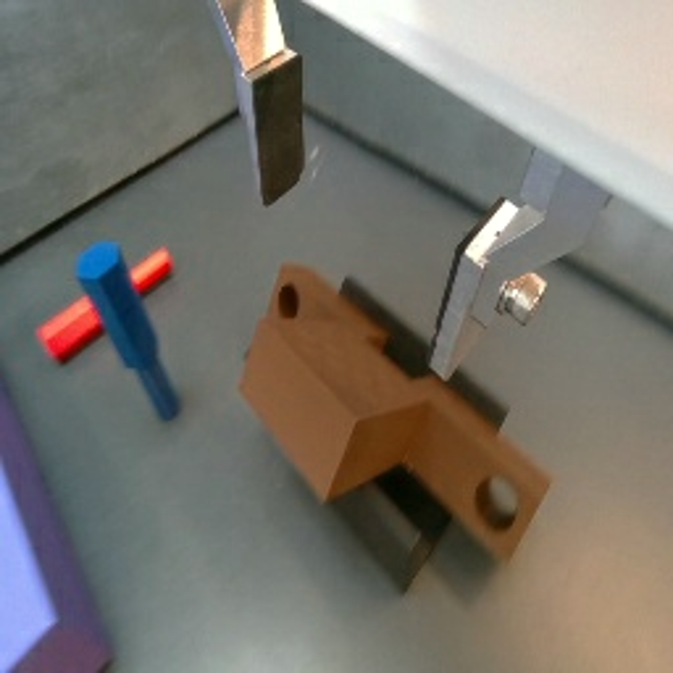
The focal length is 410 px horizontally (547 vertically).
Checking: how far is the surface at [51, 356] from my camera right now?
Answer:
311 mm
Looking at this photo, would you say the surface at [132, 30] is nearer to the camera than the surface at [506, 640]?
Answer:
no
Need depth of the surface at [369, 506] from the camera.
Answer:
189 mm
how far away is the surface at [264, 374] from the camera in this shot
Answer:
182 mm
